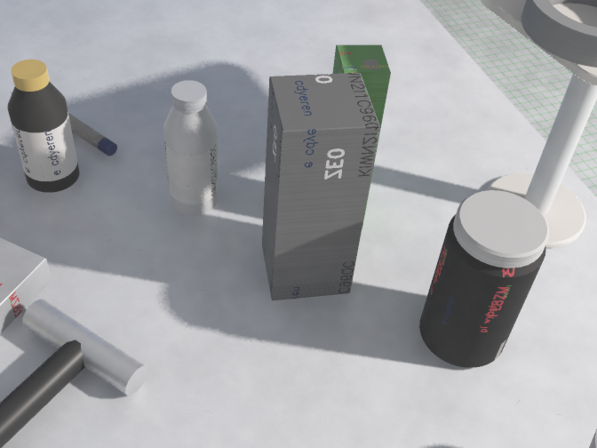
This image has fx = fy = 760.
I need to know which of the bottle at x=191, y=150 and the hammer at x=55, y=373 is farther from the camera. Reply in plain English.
Measured from the camera, the farther of the bottle at x=191, y=150 and the hammer at x=55, y=373 is the bottle.
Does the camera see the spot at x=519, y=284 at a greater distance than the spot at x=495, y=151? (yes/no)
No
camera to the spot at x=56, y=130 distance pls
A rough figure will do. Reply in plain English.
The distance between the lens and the spot at x=56, y=130 is 0.70 m.
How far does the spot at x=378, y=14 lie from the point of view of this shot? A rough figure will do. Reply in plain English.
Looking through the camera, the spot at x=378, y=14 is about 1.01 m away.
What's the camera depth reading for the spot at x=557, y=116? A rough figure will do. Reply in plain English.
The spot at x=557, y=116 has a depth from the camera of 0.69 m.
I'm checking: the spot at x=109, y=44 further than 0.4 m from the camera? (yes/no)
Yes
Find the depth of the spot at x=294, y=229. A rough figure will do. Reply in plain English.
The depth of the spot at x=294, y=229 is 0.61 m.
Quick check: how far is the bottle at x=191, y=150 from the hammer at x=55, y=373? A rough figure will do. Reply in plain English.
The 3D distance between the bottle at x=191, y=150 and the hammer at x=55, y=373 comes to 0.22 m.
